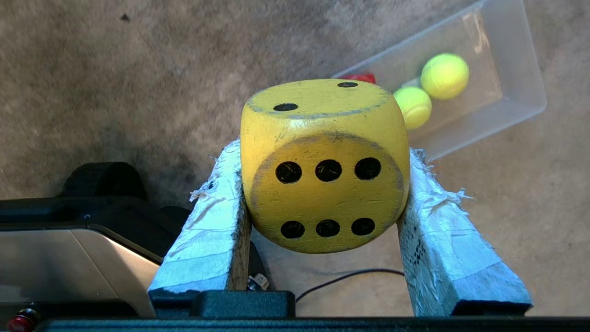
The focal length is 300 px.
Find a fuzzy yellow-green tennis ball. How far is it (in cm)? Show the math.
Pixel: (445, 70)
Endpoints: (429, 60), (461, 92)
Span in the image = sqrt((461 - 429)^2 + (92 - 60)^2) = 45 px
Physical span: about 6.5 cm
Distance from the camera = focal length * physical span / span in the image = 300 * 6.5 / 45 = 43.3 cm
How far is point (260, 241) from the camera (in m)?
0.586
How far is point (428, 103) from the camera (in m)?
0.434
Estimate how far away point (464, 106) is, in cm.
49.4
